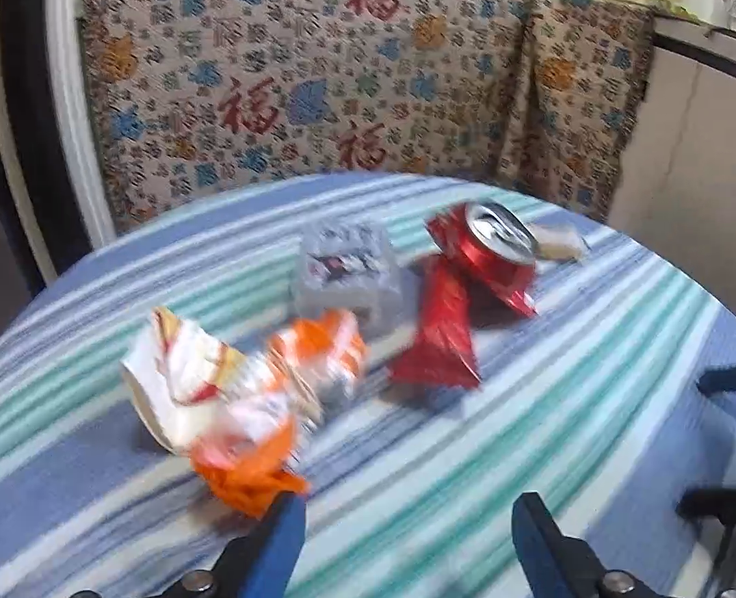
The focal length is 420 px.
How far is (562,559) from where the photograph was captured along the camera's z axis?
2.69 inches

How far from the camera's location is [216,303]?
0.907ft

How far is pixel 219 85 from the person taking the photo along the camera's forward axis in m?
0.687

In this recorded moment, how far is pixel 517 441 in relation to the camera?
0.619 feet

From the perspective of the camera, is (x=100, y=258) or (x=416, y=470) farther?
(x=100, y=258)

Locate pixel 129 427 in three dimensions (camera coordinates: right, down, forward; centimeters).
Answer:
(-12.9, 6.1, 19.1)

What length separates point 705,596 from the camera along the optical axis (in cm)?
10.9

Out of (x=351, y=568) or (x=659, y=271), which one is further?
(x=659, y=271)

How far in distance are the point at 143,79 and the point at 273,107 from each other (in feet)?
0.875

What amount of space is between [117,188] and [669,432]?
89.7cm

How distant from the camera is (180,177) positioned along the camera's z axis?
75.9 cm

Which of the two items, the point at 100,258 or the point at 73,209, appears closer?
the point at 100,258

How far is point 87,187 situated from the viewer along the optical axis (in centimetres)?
62.7

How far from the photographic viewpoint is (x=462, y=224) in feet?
0.807

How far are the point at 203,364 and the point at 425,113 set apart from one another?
877 mm

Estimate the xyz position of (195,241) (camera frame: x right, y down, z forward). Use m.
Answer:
(-0.152, -0.056, 0.350)

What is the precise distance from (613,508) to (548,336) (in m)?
0.124
